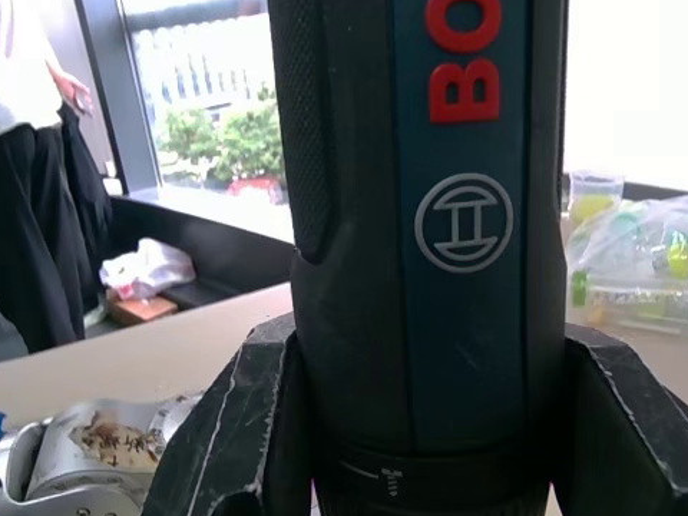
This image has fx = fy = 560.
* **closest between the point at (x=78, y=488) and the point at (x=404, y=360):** point at (x=404, y=360)
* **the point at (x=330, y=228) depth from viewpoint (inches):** 2.6
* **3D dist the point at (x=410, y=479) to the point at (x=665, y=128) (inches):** 36.3
